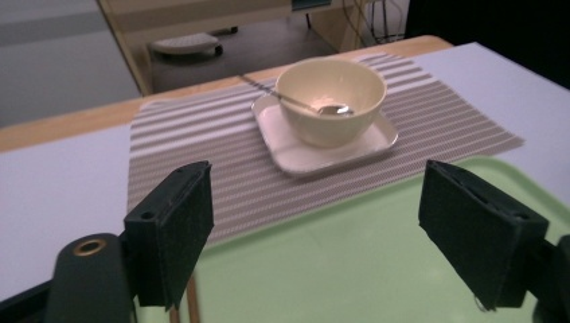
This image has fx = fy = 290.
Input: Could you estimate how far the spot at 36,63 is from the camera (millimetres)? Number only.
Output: 1169
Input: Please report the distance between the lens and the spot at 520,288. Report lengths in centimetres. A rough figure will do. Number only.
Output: 7
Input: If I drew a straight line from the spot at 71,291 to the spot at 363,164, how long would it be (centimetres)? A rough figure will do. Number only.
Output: 30
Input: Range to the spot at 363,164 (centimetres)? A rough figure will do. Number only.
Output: 33
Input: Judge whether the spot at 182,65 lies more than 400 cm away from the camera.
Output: No.
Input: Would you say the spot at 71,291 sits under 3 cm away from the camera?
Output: No.
